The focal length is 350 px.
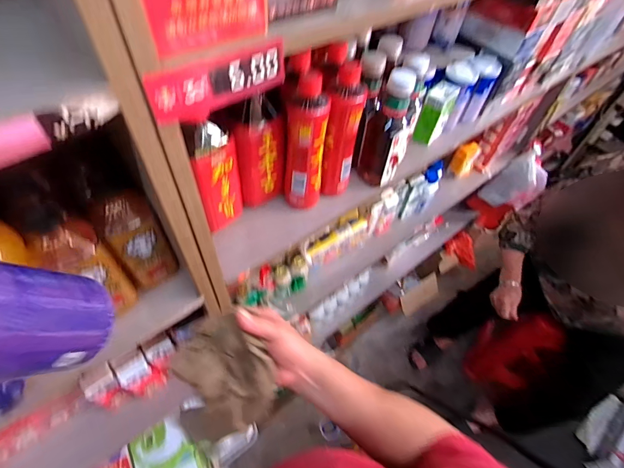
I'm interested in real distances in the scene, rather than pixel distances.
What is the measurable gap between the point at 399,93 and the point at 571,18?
65.5cm

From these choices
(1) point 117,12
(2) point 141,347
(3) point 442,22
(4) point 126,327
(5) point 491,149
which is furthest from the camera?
(5) point 491,149

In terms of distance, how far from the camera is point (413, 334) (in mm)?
1413

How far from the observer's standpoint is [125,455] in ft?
2.411

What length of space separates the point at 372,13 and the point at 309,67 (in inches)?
5.72

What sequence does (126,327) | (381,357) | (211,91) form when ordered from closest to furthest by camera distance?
(211,91), (126,327), (381,357)

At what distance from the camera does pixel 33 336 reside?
16.2 centimetres

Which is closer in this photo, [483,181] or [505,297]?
[505,297]

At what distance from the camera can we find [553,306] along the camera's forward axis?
1.003m

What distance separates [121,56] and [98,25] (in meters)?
0.022

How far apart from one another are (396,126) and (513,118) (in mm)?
743

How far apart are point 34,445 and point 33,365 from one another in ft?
2.300

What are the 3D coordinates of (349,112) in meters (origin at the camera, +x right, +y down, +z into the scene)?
(0.055, -0.178, 0.507)

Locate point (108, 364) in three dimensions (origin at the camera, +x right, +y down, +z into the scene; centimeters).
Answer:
(-36.1, 23.2, 61.7)

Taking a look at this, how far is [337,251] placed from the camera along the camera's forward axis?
0.903 meters

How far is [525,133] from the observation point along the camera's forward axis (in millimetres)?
1198

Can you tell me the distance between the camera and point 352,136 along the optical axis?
545mm

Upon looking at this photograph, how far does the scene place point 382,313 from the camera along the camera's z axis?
4.675 ft

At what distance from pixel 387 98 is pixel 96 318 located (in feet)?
1.645

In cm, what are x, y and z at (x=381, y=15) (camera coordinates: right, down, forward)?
(7.5, -23.7, 37.7)

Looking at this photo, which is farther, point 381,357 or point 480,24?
point 381,357

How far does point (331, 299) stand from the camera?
1.066 meters

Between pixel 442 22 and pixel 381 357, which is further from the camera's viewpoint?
pixel 381 357
